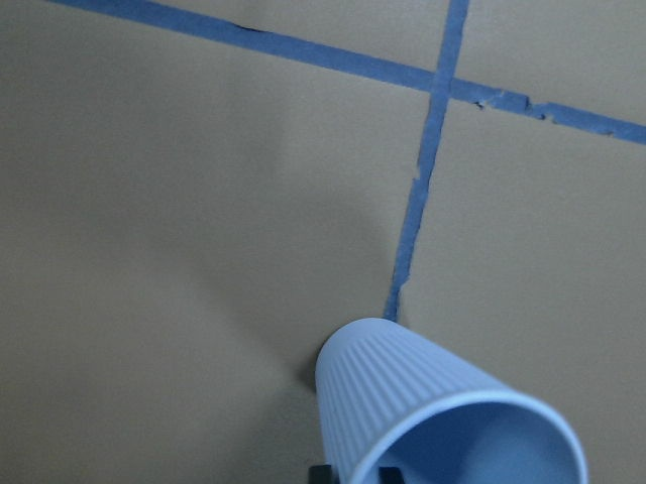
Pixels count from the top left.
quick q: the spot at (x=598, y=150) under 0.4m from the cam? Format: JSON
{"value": true}
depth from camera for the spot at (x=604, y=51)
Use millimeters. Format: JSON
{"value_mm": 242}
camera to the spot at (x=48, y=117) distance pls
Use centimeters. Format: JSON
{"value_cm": 20.4}
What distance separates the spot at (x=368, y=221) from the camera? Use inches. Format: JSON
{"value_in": 9.2}
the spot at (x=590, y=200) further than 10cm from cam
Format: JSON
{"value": true}
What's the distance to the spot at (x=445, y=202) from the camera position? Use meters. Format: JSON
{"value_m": 0.240}
